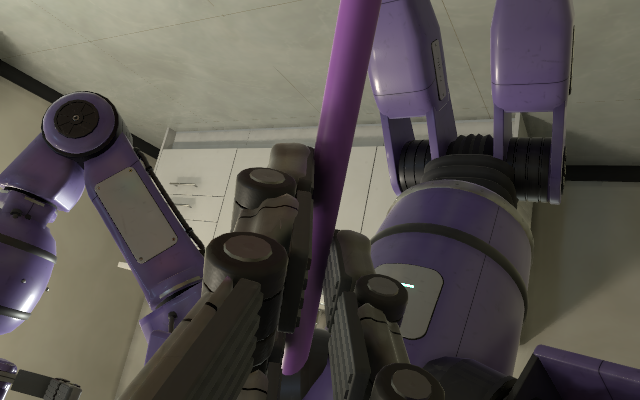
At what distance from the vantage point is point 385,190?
2242mm

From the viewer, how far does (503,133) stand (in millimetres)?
736

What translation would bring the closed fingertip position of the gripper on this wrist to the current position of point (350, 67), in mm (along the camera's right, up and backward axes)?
(11, 61, 17)

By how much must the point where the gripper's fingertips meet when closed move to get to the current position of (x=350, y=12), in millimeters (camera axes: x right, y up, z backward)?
(10, 74, 22)

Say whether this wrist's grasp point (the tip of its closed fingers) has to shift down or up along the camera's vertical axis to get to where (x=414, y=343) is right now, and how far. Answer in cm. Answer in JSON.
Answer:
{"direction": "down", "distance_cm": 11.9}

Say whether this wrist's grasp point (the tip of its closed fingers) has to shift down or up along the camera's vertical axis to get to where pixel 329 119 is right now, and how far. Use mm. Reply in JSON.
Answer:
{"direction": "up", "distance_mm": 48}

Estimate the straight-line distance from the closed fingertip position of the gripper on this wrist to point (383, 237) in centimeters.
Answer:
50.7

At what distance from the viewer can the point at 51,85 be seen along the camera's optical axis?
2.865 meters

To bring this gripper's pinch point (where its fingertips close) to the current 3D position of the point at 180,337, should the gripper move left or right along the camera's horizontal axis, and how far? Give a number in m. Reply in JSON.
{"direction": "left", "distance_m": 0.016}

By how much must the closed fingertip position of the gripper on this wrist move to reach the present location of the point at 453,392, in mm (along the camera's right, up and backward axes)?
(120, -145, -286)

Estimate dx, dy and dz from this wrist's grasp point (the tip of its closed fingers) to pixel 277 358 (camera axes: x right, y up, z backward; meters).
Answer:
(-0.010, -0.023, 0.002)

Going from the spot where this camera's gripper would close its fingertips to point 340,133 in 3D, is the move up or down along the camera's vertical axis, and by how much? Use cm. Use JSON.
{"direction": "up", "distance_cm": 4.4}

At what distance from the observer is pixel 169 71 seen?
93.85 inches

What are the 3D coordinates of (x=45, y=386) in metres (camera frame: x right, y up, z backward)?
(-0.271, -0.184, -0.489)

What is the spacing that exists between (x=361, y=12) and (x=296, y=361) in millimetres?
117

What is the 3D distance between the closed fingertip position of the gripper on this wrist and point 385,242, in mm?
492

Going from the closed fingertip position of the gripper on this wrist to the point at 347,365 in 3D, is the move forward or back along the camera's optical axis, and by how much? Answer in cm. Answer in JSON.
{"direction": "back", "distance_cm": 4.2}

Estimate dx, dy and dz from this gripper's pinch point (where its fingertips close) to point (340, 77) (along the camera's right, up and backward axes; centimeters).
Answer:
(0.8, 5.9, 1.6)
